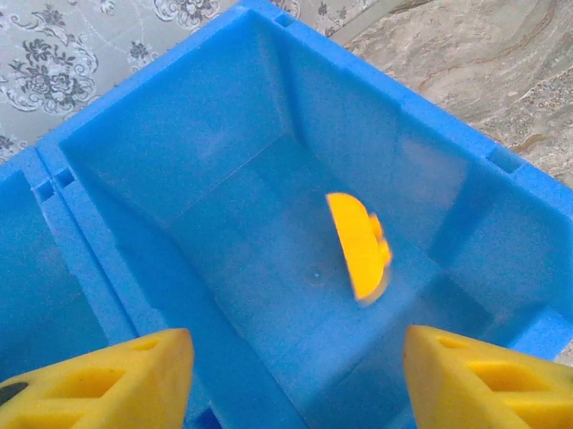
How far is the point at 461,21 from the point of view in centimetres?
32.3

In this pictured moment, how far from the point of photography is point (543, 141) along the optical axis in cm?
25.5

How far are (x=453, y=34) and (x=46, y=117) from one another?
345mm

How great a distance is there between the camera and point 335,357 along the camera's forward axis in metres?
0.214

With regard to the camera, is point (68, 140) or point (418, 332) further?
point (68, 140)

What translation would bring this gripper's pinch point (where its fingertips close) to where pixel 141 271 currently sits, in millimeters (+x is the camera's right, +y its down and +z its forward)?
(-68, -10, 63)

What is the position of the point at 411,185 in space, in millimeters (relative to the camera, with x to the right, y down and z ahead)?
(64, -16, 185)

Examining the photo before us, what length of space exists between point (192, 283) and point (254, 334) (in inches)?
2.04

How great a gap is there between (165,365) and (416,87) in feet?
0.972

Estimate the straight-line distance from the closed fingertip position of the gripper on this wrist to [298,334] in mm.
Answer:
137

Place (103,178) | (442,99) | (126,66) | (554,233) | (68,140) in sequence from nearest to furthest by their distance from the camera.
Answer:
(554,233)
(68,140)
(103,178)
(126,66)
(442,99)

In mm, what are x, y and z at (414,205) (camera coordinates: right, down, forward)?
(69, -6, 196)

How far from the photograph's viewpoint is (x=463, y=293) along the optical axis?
215 millimetres

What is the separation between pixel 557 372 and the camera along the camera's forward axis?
0.064 m

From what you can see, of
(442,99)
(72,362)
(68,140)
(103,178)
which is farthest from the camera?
(442,99)

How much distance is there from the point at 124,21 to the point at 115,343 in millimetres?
221

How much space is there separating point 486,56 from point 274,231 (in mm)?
237

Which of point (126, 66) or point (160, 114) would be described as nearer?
point (160, 114)

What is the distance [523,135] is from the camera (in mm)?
260

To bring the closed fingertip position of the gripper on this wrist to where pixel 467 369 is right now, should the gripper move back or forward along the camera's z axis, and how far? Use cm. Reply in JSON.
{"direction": "back", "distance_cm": 2.7}

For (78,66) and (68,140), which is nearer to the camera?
(68,140)

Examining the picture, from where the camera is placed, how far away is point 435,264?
22.3cm

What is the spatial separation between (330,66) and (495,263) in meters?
0.125

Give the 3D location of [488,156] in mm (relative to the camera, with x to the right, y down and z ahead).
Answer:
(75, -22, 133)

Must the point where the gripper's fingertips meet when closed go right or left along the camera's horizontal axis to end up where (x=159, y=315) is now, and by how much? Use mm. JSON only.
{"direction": "left", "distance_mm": 51}

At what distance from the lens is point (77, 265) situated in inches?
5.80

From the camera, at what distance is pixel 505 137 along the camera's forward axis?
26.2cm
